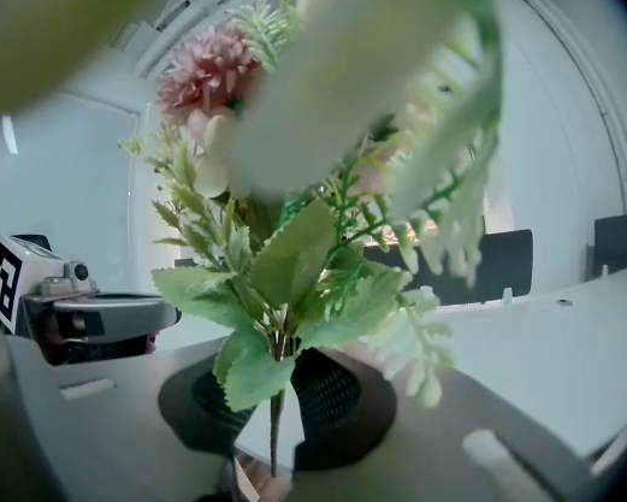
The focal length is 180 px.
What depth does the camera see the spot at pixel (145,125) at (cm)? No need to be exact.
Approximately 96 centimetres.
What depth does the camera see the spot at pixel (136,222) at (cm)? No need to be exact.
Approximately 100 centimetres.
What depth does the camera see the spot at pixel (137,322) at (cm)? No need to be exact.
Approximately 10 centimetres.
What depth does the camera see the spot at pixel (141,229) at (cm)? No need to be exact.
Approximately 104 centimetres.
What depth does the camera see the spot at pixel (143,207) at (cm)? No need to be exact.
Approximately 105 centimetres.
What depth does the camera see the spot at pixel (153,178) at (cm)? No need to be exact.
Approximately 110 centimetres.
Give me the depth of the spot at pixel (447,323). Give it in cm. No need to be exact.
Approximately 49 centimetres.
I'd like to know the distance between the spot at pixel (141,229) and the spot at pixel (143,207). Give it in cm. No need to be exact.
Approximately 18 centimetres.
